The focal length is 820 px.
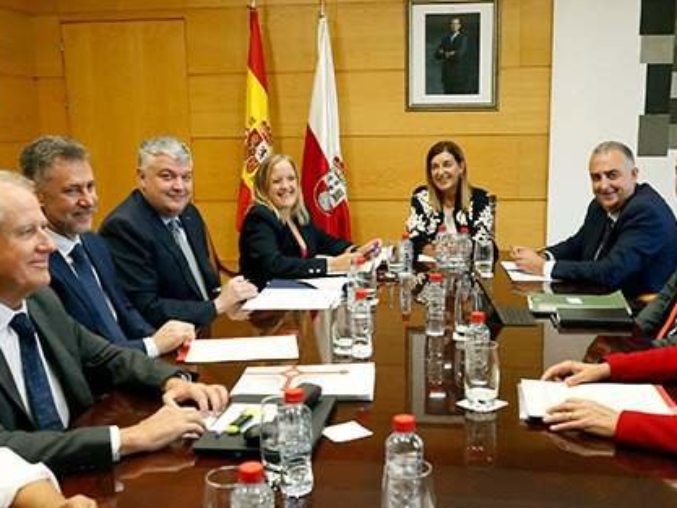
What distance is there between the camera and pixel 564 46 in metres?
5.27

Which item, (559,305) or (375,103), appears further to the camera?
(375,103)

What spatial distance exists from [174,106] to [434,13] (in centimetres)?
187

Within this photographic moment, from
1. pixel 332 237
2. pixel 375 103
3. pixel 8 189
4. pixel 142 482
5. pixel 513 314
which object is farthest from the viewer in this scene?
pixel 375 103

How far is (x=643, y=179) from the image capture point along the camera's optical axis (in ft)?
17.3

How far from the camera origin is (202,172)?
19.1ft

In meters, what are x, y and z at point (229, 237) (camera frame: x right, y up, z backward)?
(-0.77, 0.11, -5.89)

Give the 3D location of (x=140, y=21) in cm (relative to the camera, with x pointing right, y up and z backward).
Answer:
(-133, 156, -573)

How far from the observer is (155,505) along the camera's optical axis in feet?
4.63

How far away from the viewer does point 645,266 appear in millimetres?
3738

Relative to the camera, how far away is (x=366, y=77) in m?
5.56

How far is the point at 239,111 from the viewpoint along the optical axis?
18.8 ft

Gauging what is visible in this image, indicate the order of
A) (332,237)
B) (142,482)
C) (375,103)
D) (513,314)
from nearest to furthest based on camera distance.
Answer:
(142,482) → (513,314) → (332,237) → (375,103)

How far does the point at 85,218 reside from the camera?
282 cm

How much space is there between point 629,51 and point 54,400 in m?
4.39

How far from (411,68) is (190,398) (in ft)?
13.1

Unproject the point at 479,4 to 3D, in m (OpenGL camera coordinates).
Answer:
(0.91, 1.60, -5.33)

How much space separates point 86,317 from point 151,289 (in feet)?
2.43

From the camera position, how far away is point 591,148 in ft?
17.5

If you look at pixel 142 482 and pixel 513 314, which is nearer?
pixel 142 482

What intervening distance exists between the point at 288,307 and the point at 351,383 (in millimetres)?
1086

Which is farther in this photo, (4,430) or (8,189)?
(8,189)

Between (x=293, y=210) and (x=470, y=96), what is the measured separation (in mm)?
1685
